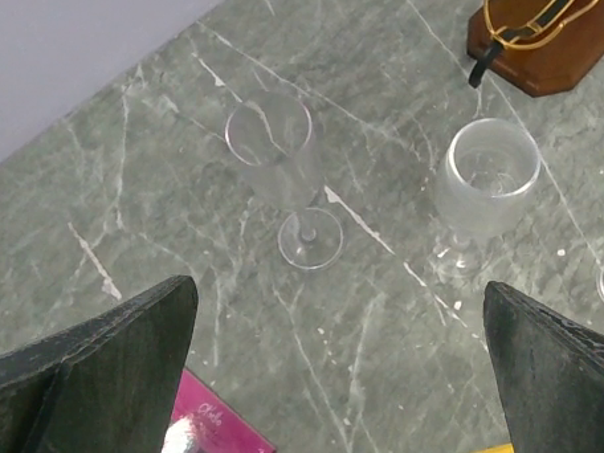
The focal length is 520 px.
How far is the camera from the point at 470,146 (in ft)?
1.124

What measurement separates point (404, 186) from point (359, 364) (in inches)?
7.16

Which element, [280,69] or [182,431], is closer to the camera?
[182,431]

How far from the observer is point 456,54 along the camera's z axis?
566mm

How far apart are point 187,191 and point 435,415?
0.328 m

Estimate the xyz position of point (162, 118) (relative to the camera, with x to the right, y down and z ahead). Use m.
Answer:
(-0.154, -0.120, 0.589)

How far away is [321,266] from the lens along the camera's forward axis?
50.3 cm

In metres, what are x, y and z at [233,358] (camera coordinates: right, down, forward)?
(-0.062, 0.121, 0.485)

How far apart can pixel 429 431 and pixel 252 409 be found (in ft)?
0.514

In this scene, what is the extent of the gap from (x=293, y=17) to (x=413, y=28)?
0.142 metres

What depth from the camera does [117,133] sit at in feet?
1.936

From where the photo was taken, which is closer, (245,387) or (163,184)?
(245,387)

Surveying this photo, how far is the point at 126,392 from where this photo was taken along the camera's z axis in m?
0.106

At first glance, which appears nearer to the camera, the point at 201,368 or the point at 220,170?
the point at 201,368

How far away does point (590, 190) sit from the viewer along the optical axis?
1.609 feet

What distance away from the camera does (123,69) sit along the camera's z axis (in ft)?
2.024

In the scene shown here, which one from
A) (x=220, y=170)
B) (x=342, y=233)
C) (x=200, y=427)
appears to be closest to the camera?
(x=200, y=427)

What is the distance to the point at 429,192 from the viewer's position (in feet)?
1.684

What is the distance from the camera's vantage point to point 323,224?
0.518 metres

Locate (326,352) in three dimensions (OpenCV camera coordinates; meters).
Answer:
(0.023, 0.115, 0.474)

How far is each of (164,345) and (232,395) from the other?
370 mm

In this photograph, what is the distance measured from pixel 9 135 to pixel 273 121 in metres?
0.385

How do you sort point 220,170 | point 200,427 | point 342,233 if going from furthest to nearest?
point 220,170
point 342,233
point 200,427
